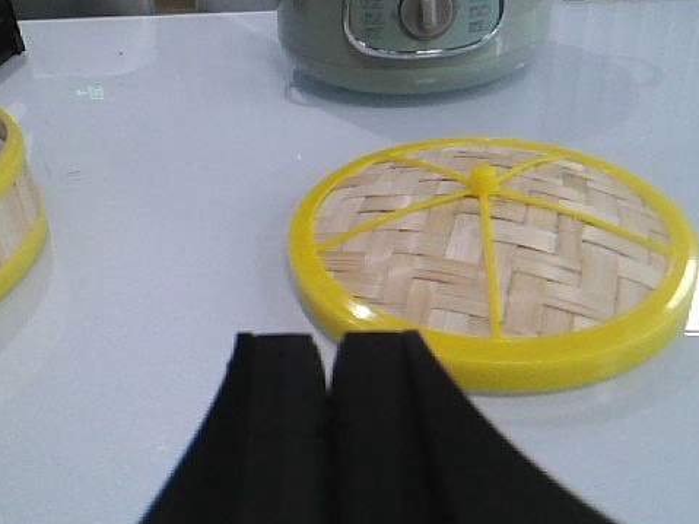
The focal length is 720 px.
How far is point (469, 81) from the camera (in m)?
0.574
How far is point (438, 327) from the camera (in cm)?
33.0
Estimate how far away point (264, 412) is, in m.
0.091
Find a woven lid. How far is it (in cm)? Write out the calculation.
Pixel: (540, 266)
Opposite edges: (294, 264), (696, 264)
Apparent span = 696 - 294 = 402 px
Physical span ~ 20.2 cm
Depth = focal length * physical span / apparent span = 720 * 20.2 / 402 = 36.2 cm
